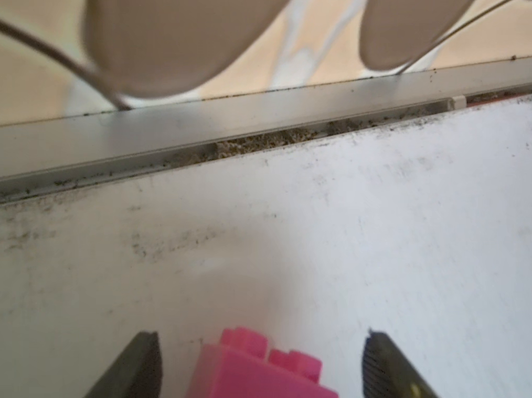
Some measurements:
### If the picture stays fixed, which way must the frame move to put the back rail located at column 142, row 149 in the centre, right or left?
left

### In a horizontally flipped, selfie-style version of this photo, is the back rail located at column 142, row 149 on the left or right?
right

